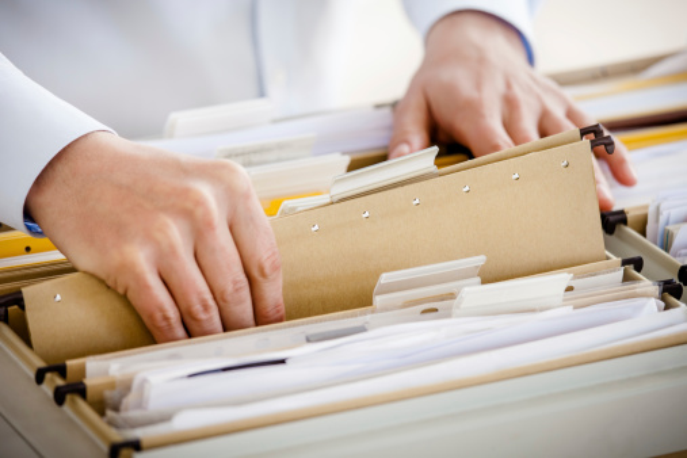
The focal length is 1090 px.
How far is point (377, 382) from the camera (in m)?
0.522
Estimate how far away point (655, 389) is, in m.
0.518
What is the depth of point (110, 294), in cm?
56.8
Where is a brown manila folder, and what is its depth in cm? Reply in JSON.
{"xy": [377, 240], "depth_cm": 60.0}
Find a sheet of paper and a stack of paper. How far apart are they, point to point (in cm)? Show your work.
Sheet of paper: at (381, 357), depth ≈ 54.4 cm
Stack of paper: at (380, 351), depth ≈ 54.2 cm
Gap in the image plane ≈ 0.3 cm
Depth gap = 54.4 − 54.2 = 0.2 cm
Distance = √(gap in the image plane² + depth gap²) = √(0.3² + 0.2²) = 0.4 cm
